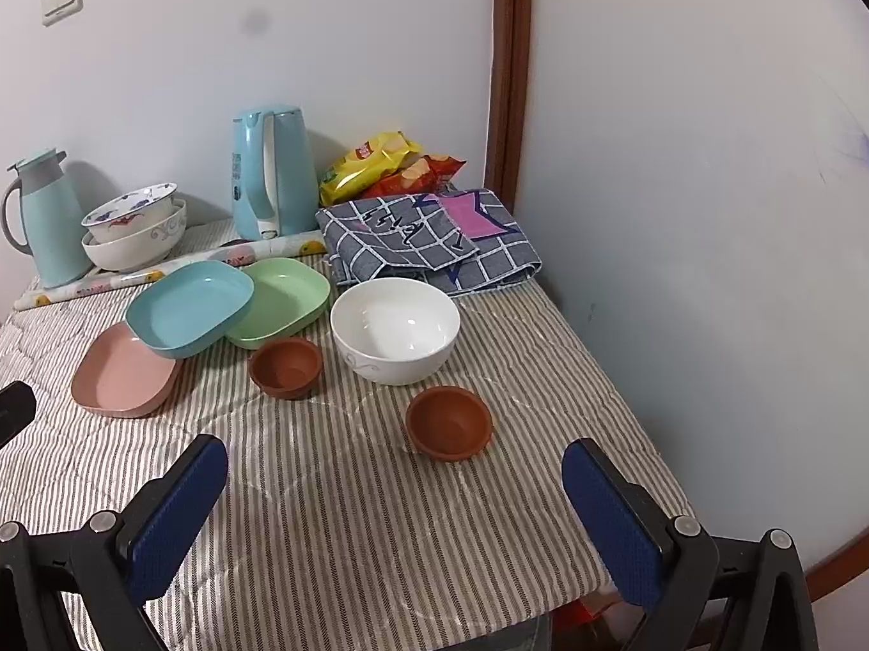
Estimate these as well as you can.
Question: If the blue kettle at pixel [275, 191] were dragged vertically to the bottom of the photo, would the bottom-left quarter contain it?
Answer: Yes.

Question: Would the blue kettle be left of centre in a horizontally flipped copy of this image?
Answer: No.

